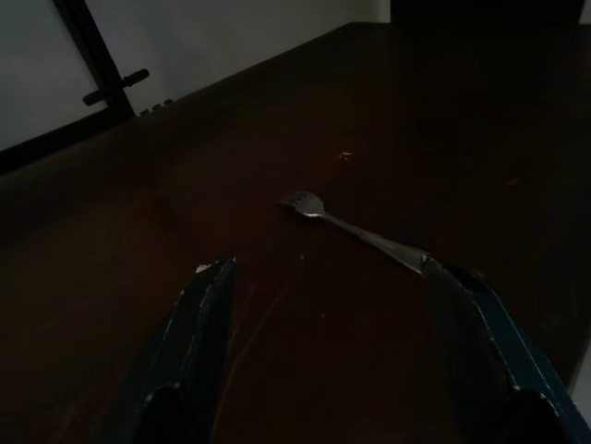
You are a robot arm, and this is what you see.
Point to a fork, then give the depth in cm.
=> column 355, row 232, 29.6 centimeters
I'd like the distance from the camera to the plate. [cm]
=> no plate in this image
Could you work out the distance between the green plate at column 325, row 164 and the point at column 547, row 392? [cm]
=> no green plate in this image
